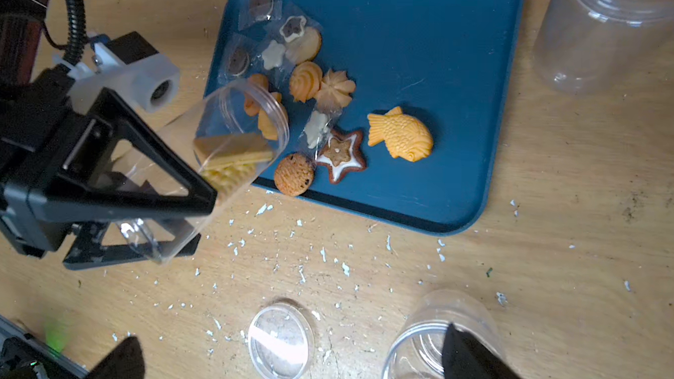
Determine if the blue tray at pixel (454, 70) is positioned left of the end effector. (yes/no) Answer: No.
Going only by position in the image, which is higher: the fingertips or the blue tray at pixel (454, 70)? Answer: The blue tray at pixel (454, 70).
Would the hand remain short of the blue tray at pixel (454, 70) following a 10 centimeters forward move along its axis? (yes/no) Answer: Yes.
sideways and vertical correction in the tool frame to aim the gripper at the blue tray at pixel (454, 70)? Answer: Right 13.9 centimeters and up 2.2 centimeters.
